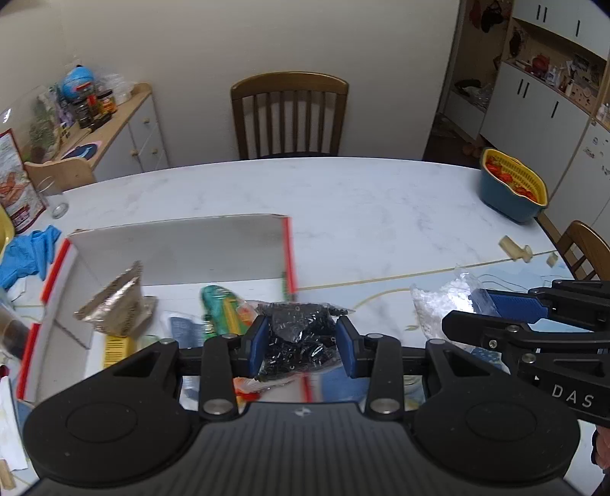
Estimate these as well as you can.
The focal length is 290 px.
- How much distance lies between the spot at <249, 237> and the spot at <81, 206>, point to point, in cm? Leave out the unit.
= 43.9
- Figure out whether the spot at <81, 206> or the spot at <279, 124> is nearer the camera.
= spot at <81, 206>
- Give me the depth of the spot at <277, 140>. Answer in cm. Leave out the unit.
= 114.5
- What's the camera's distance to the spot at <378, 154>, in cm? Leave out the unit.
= 133.8
